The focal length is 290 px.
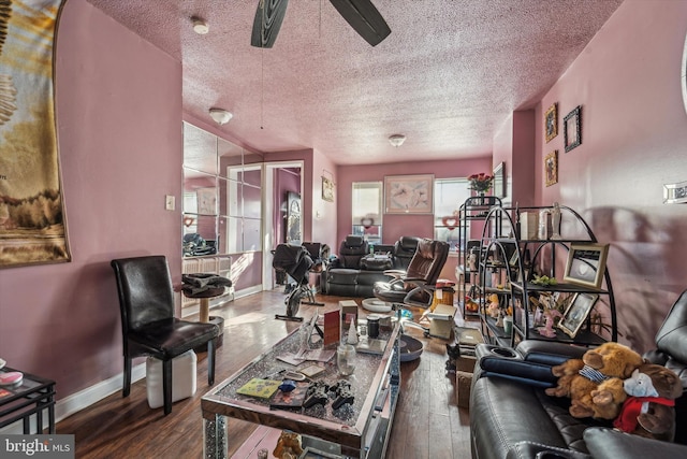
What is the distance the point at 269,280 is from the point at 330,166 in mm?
2576

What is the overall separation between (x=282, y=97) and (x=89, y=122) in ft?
5.70

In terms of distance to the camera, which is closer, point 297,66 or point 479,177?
point 297,66

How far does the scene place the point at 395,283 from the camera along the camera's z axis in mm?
3359

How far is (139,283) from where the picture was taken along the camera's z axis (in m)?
1.95

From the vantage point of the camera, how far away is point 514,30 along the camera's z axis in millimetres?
1997

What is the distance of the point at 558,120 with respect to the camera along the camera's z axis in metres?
2.67

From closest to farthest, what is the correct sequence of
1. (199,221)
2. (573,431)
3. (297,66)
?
(573,431) < (297,66) < (199,221)

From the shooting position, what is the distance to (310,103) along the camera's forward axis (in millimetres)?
3229

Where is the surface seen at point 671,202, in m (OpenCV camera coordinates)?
(1.59, -0.13, 1.38)

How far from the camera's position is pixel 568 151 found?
2.46 m

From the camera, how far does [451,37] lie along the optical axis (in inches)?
81.5

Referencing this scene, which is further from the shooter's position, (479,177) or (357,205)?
(357,205)

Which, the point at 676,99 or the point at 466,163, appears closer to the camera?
the point at 676,99

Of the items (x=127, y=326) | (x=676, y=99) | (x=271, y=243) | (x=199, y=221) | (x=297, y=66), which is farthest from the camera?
(x=271, y=243)

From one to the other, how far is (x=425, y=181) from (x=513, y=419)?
17.3 feet

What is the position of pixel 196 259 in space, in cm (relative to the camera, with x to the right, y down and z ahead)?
(-194, 40, 379)

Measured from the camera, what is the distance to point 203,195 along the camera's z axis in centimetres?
398

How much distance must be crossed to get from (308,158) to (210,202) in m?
1.84

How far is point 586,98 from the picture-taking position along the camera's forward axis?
217cm

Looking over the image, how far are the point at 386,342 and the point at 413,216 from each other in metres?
4.49

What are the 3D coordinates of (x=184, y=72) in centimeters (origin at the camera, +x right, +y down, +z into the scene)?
(-146, -143, 261)

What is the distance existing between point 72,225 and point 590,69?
145 inches
